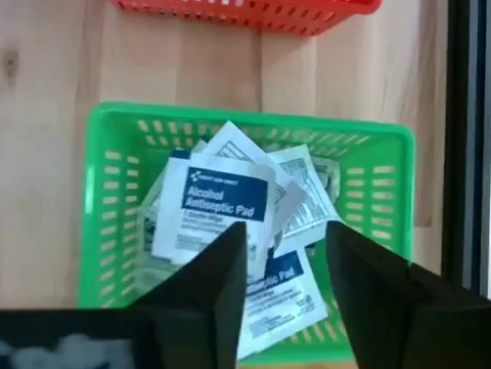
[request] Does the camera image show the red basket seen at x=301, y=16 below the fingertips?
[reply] No
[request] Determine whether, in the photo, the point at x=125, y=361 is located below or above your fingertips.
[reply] Below
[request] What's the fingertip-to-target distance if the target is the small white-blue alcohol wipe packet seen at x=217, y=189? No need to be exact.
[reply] 5 centimeters
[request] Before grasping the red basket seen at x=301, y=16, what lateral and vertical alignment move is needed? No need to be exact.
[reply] Right 1 centimeter, then up 8 centimeters
